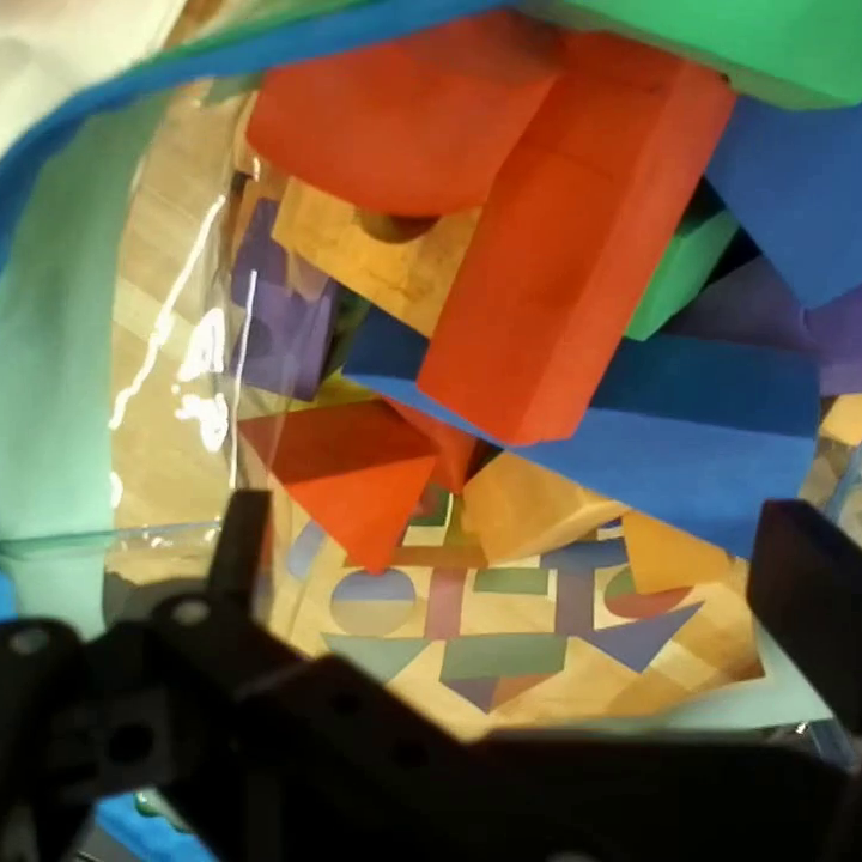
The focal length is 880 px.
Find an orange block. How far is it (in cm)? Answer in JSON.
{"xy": [595, 187], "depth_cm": 20.9}
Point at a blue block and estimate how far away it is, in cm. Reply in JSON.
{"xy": [850, 183], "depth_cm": 22.7}
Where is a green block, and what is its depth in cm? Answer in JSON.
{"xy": [797, 49], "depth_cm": 18.1}
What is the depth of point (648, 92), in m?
0.199
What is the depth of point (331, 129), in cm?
18.7
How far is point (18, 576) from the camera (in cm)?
22.8
